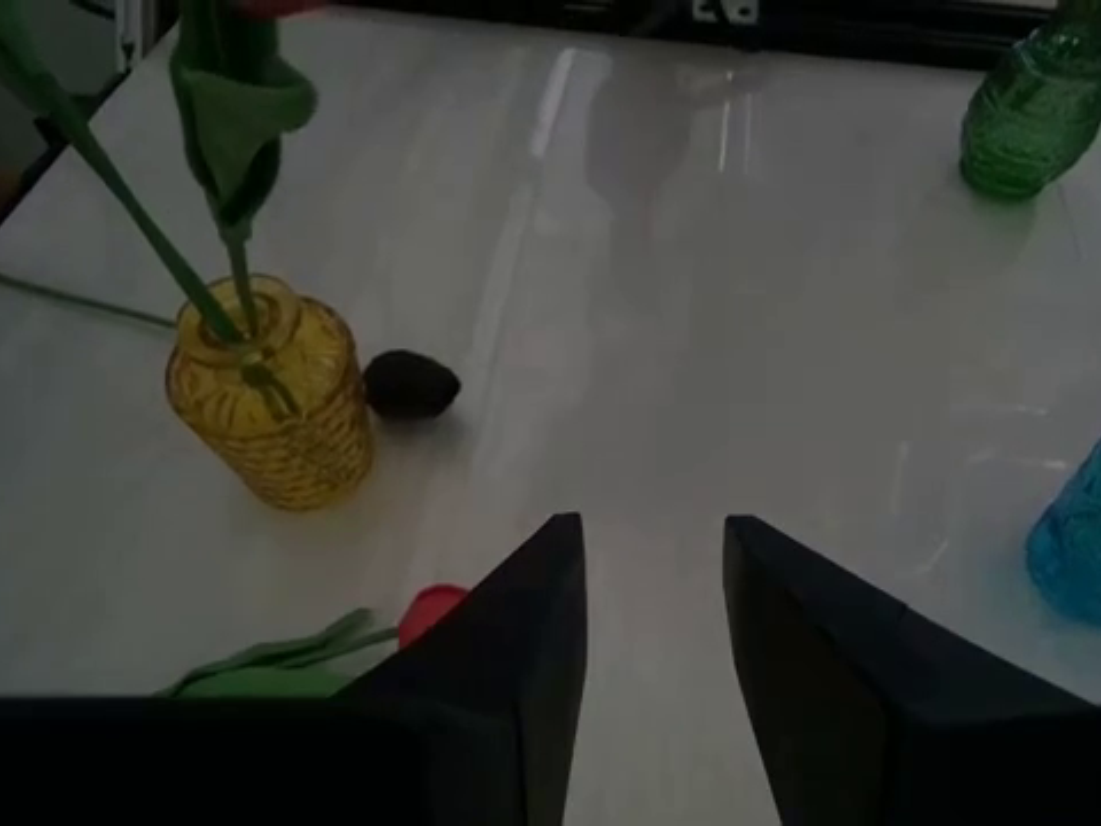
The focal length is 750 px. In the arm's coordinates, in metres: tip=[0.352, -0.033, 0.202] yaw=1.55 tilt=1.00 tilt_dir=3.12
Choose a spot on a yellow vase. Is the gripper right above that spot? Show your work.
Yellow vase: at (264, 393)
Where the gripper would land: (615, 798)
Error right in the picture ~ -0.130 m
Error up in the picture ~ 0.118 m
Picture right, in the arm's axes = (cos(yaw), sin(yaw)) = (cos(1.55), sin(1.55)) = (0.021, 1.000)
Picture up, in the arm's axes = (-sin(yaw), cos(yaw)) = (-1.000, 0.021)
Move = error right * picture right + error up * picture up = -0.130 * (0.021, 1.000) + 0.118 * (-1.000, 0.021) = (-0.121, -0.128) m
Goal = tip + move = (0.352, -0.033) + (-0.121, -0.128) = (0.231, -0.161) m
Length of the move = sqrt((-0.121)**2 + (-0.128)**2) = 0.176 m
Lined up (within 0.02 m)? 0.176 >= 0.02, so no
